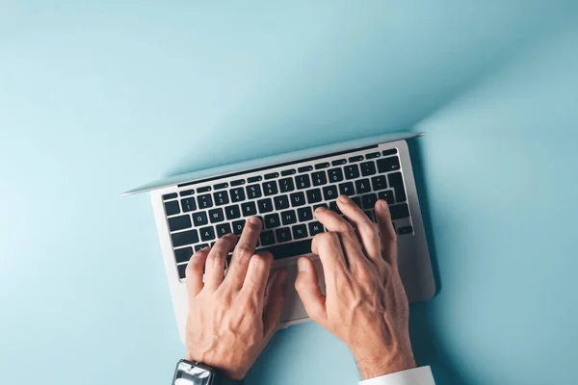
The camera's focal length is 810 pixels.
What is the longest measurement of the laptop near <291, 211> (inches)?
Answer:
11.7 in.
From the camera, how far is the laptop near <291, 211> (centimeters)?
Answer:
93.1 cm.
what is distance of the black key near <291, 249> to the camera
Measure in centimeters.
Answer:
93.6 cm.
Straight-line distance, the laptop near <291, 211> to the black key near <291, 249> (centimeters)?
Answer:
4.5 cm.
